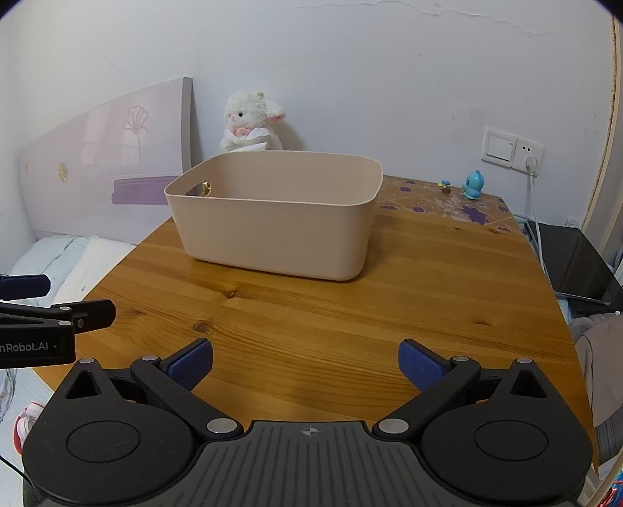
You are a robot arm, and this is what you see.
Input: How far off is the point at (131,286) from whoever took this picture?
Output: about 0.40 m
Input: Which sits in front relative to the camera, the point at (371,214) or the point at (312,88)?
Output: the point at (371,214)
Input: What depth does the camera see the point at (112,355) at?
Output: about 0.29 m
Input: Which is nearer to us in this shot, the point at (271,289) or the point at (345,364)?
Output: the point at (345,364)
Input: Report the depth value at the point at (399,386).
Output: about 0.27 m
